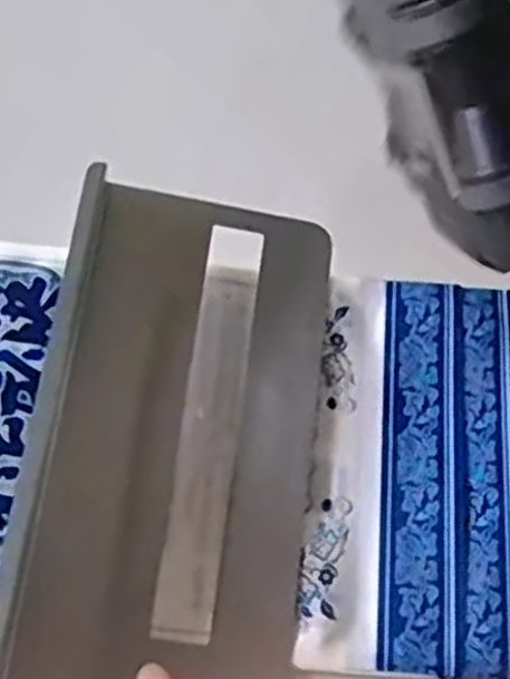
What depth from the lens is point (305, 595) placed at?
0.30 metres

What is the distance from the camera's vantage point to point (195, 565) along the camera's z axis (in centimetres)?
29.7

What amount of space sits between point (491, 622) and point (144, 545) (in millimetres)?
127

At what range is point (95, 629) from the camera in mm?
296

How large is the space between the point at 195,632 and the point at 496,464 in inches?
4.94

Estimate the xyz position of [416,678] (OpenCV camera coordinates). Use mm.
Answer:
(55, 116, 285)

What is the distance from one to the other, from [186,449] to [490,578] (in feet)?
0.39

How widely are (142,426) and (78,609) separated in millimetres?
72

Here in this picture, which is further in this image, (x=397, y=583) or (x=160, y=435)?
(x=160, y=435)

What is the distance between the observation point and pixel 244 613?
303 mm

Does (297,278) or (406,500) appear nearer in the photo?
(406,500)

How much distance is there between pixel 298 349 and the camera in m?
0.33

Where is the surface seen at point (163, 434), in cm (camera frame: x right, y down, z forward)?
(-3.6, 3.7, 33.1)

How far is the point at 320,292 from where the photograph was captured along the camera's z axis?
0.34 m

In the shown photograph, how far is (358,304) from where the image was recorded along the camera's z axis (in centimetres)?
34.2

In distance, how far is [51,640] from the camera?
0.29 meters

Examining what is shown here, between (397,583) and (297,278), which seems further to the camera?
(297,278)

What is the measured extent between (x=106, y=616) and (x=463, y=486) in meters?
0.14

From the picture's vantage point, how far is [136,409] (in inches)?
13.03

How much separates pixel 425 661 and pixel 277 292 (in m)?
0.15

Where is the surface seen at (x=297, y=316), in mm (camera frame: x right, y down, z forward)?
(17, -9, 338)
